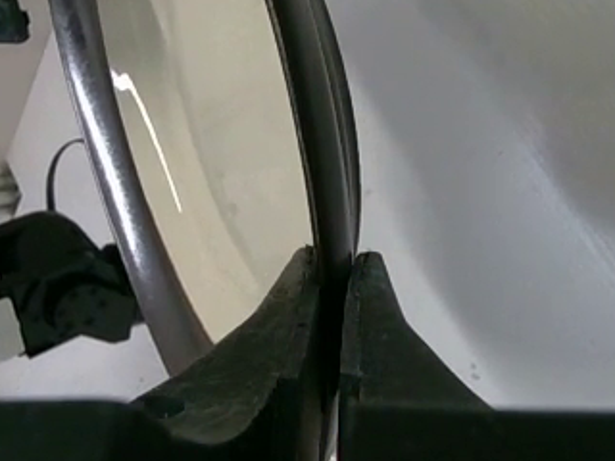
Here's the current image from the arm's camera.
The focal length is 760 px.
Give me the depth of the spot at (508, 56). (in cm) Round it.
36
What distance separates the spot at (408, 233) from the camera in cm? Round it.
43
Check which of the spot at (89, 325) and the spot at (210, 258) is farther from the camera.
spot at (89, 325)
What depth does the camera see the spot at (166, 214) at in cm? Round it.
28
